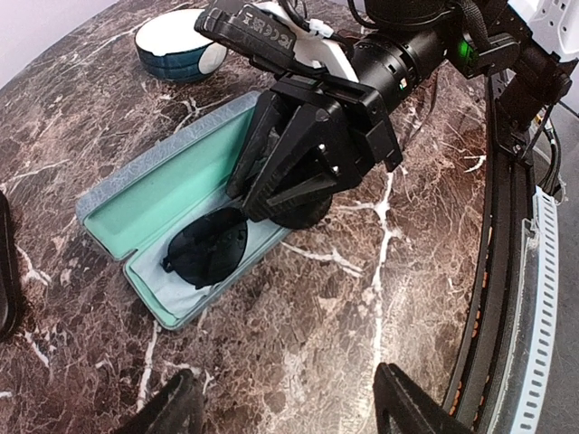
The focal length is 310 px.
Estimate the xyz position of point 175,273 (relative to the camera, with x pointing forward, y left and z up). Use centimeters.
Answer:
(22.4, 8.0, -4.2)

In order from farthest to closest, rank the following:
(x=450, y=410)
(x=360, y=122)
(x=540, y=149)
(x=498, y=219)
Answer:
1. (x=540, y=149)
2. (x=498, y=219)
3. (x=450, y=410)
4. (x=360, y=122)

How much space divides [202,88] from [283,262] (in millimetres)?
229

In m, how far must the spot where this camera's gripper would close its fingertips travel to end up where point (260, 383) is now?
0.128

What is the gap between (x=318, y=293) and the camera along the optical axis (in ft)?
0.777

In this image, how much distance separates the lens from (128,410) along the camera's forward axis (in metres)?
0.180

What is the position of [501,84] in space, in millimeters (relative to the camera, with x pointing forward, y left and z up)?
(412, -383, 233)

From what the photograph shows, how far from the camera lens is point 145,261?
0.725 ft

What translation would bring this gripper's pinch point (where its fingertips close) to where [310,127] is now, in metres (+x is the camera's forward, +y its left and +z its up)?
(0.076, -0.014, 0.105)

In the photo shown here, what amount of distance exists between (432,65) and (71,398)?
0.380 metres

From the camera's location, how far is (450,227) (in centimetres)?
27.6

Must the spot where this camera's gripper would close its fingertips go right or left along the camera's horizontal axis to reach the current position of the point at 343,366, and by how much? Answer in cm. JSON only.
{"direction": "right", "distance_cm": 4.4}

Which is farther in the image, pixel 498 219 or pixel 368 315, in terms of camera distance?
pixel 498 219

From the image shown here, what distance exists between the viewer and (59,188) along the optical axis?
25.9 cm

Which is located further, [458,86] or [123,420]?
[458,86]

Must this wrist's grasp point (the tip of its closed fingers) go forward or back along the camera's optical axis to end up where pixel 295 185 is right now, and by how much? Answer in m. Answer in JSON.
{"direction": "forward", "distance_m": 0.110}

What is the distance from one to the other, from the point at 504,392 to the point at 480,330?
6.6 cm

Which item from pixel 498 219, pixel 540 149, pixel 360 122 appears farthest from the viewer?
pixel 540 149

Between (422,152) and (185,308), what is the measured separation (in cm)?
28.6

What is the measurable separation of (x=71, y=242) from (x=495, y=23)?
39.7cm

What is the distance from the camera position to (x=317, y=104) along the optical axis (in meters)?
0.171

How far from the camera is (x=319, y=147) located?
17.8 centimetres

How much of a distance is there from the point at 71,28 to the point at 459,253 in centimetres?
72.1

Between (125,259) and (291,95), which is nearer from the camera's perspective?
(291,95)

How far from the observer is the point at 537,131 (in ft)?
1.092

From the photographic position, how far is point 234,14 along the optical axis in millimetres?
130

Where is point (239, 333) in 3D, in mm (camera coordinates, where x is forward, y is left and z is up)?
(218, 31, -85)
